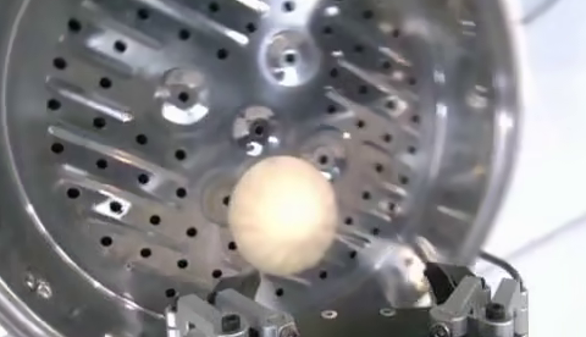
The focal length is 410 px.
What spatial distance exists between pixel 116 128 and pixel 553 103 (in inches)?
18.99

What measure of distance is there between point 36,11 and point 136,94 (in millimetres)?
67

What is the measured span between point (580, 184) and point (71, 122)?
1.849 ft

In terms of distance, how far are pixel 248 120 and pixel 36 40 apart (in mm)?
126

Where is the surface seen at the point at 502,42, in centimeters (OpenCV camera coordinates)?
(13.5, -8.1, 25.1)

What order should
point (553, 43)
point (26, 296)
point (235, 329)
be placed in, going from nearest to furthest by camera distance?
point (235, 329) < point (26, 296) < point (553, 43)

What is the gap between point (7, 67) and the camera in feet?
0.787

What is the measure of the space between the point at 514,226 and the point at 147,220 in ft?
1.406

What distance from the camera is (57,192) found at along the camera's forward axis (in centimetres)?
25.0

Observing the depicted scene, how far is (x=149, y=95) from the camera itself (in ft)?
0.834

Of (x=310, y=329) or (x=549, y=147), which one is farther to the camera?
(x=549, y=147)

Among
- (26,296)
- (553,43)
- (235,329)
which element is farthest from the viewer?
(553,43)

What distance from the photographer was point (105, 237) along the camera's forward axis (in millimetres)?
257

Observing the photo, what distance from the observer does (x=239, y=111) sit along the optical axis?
0.262m

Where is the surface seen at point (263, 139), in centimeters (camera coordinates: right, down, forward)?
(-1.9, -1.8, 26.6)

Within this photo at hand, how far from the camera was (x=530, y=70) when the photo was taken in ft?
1.509

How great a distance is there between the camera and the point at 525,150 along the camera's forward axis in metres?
0.468

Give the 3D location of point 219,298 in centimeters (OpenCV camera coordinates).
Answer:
(-3.1, 5.6, 17.4)

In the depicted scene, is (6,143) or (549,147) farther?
(549,147)

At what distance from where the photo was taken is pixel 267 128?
0.871ft

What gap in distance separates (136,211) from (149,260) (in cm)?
3.2

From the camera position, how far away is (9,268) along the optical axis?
223 mm

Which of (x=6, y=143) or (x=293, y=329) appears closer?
(x=293, y=329)
